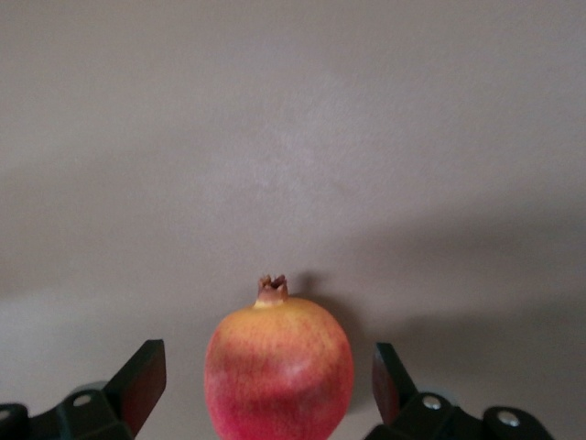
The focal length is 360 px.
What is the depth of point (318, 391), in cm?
14.7
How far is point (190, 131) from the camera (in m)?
0.224
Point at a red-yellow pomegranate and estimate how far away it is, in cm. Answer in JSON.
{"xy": [279, 373], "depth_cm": 14.6}
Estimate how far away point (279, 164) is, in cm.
21.1
